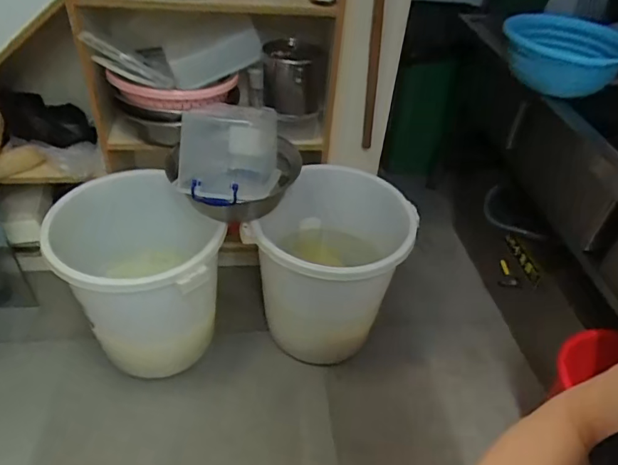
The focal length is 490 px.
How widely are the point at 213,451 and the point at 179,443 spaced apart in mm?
95

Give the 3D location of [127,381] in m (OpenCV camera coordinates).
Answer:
(-0.524, 0.427, 1.401)

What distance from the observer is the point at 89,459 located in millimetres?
1194

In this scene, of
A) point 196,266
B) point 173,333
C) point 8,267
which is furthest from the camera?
point 8,267

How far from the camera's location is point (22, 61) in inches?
58.39

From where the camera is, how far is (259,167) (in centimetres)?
132.3

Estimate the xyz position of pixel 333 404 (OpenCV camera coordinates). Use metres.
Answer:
(0.073, 0.512, 1.449)

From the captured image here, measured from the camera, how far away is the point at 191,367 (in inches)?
57.43

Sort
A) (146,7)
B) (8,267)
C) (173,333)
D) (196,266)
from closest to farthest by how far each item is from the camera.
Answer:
(196,266)
(146,7)
(173,333)
(8,267)

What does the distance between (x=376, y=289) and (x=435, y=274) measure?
0.54 m

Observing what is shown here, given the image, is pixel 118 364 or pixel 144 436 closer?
pixel 144 436

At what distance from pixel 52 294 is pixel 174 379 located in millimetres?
533

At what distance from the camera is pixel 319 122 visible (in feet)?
4.41

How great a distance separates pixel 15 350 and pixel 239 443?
0.68 metres

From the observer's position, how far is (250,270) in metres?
1.76

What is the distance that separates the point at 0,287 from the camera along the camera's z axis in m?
1.61

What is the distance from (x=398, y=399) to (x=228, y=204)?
83.8 centimetres

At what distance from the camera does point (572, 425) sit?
0.35 m

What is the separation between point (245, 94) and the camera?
1456 mm

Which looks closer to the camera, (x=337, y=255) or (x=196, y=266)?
(x=196, y=266)

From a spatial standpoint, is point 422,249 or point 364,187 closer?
point 364,187

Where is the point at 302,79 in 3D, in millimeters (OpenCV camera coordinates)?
(-16, -397, 1265)

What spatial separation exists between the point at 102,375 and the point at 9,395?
0.24m
